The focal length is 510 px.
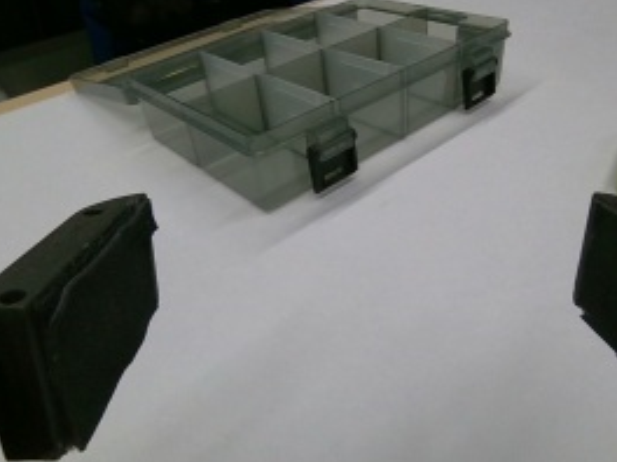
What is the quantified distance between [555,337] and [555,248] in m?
0.047

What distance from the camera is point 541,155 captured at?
255mm

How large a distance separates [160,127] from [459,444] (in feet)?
0.771

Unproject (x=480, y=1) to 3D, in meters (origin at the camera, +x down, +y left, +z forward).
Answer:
(-0.228, -0.170, 0.487)

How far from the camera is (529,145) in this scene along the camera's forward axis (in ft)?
0.862

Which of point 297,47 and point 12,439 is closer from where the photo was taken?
point 12,439

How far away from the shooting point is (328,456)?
0.143 metres

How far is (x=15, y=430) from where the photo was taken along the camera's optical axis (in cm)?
6.8

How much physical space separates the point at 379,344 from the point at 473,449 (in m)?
0.045

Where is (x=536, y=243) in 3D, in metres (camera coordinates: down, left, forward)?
(0.005, -0.093, 0.203)

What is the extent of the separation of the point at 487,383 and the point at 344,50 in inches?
8.84

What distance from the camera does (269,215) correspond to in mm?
239

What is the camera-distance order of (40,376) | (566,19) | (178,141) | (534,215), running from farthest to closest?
(566,19)
(178,141)
(534,215)
(40,376)

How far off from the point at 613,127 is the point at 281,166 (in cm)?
18.6

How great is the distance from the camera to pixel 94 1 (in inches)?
36.86

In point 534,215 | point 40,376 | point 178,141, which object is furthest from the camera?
point 178,141

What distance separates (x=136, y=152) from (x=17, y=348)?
0.842 feet

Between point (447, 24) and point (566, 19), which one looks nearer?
point (447, 24)

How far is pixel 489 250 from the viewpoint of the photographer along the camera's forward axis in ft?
0.664

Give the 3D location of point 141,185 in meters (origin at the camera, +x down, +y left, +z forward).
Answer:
(-0.024, 0.089, 0.274)

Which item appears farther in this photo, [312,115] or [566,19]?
[566,19]

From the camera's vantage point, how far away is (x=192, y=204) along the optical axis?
254 millimetres

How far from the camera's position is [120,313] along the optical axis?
83mm
